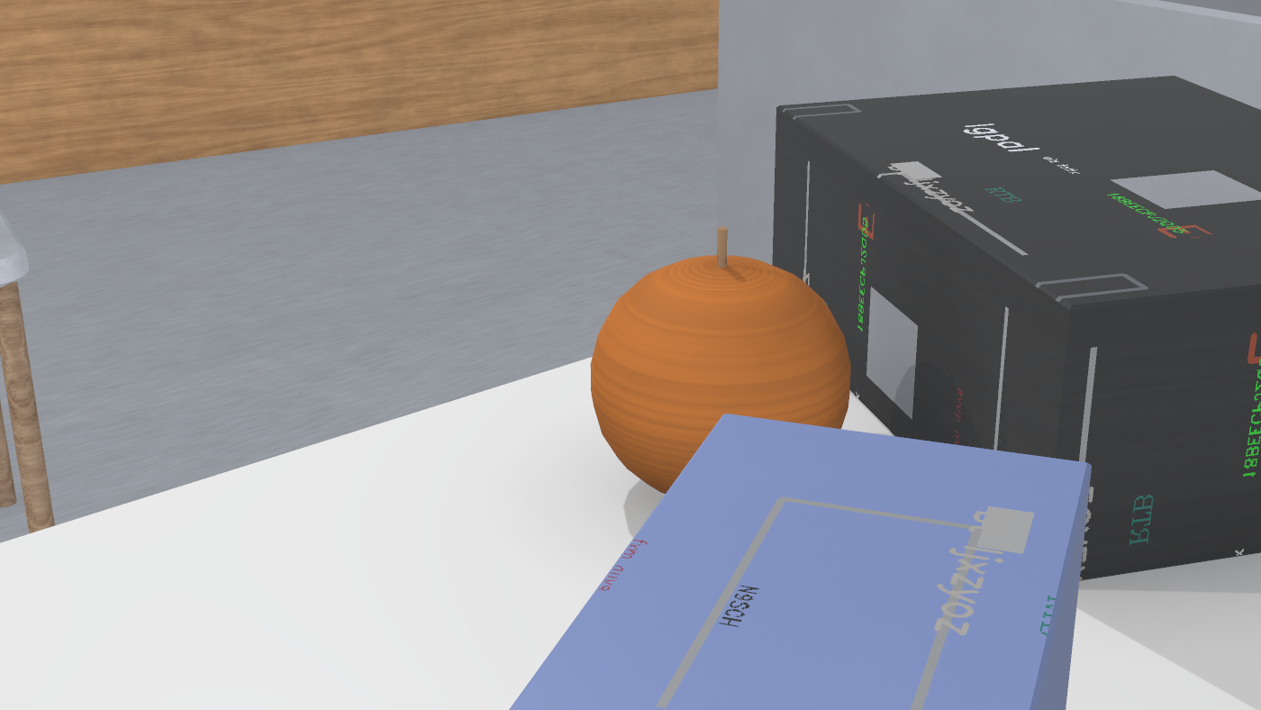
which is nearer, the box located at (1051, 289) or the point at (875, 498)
the point at (875, 498)
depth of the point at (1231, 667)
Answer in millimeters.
approximately 376 mm
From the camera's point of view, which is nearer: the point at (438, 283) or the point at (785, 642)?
the point at (785, 642)
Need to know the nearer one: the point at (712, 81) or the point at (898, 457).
the point at (898, 457)
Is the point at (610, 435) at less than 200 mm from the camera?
no
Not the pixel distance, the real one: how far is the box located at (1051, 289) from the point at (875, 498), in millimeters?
approximately 123 mm
